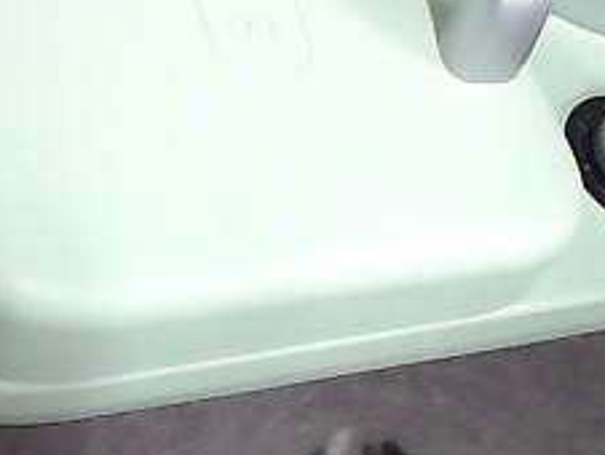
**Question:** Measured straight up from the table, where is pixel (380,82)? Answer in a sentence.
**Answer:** Relative to the table, the height of pixel (380,82) is 8.9 cm.

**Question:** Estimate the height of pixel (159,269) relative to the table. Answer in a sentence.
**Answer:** Measured up from the table, pixel (159,269) is at 8.7 cm.

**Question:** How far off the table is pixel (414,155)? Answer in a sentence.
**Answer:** Pixel (414,155) is 8.9 cm above the table.

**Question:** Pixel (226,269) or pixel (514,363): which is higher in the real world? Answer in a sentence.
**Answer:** Of pixel (226,269) and pixel (514,363), pixel (226,269) is higher.

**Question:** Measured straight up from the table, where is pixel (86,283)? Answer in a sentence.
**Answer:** Pixel (86,283) is 8.6 cm above the table.

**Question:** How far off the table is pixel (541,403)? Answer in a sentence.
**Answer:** Measured up from the table, pixel (541,403) is at 0.0 cm.

